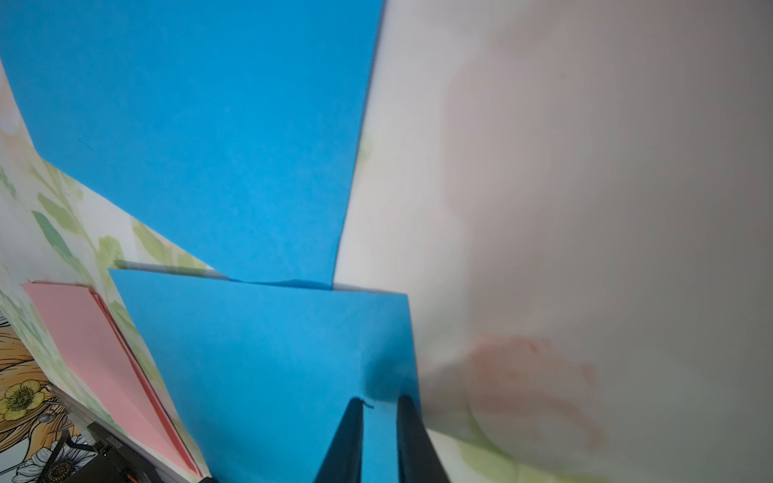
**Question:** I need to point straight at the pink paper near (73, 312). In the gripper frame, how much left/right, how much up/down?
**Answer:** Left by 27.2 centimeters, down by 6.3 centimeters.

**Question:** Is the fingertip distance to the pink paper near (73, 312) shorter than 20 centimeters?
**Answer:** Nope.

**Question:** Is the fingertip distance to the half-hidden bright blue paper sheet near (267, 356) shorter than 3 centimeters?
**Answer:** Nope.

